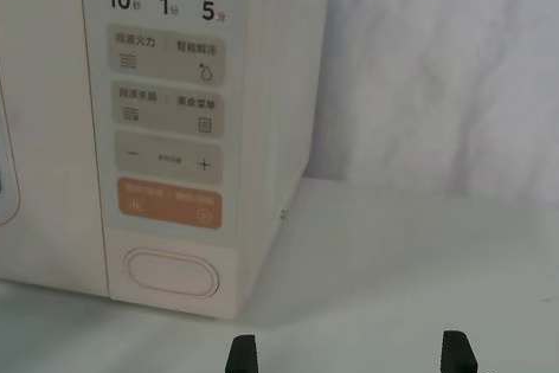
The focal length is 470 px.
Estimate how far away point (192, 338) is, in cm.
28.4
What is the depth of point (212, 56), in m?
0.218
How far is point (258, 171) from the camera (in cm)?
26.6
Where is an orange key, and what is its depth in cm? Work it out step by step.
Position in the image: (168, 204)
Endpoints: (119, 195), (222, 211)
Apparent size = √((222 - 119)² + (211 - 195)²) = 104 px
Actual size ≈ 5.8 cm
Depth = focal length · actual size / apparent size = 470 · 5.8 / 104 = 26.2 cm
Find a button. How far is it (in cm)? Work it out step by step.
Position in the image: (173, 274)
Endpoints: (126, 265), (218, 281)
Apparent size = √((218 - 126)² + (281 - 265)²) = 93 px
Actual size ≈ 5.6 cm
Depth = focal length · actual size / apparent size = 470 · 5.6 / 93 = 28.3 cm
